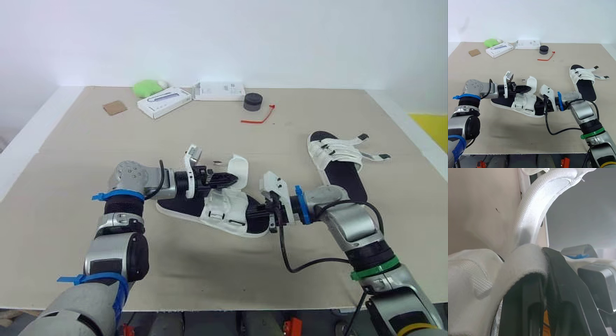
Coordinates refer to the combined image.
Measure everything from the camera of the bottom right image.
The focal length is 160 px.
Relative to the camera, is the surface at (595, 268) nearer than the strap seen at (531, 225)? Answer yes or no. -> No
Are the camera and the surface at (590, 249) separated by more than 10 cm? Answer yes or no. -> Yes
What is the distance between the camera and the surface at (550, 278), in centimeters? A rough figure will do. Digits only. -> 7
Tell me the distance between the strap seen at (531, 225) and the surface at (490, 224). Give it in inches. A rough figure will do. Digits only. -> 3
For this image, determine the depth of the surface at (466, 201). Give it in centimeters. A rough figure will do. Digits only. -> 14
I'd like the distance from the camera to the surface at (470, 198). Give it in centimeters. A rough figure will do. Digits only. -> 14
